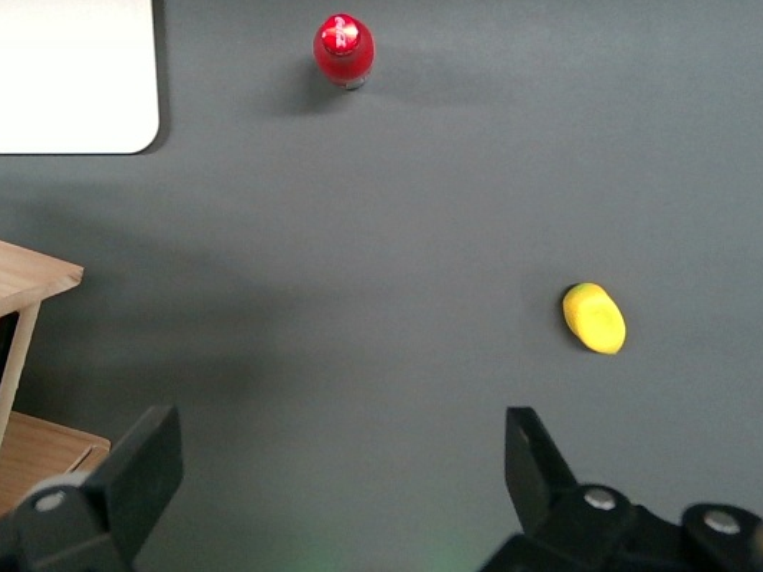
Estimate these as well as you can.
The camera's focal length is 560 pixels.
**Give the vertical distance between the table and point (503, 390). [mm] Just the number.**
0

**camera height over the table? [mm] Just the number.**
601

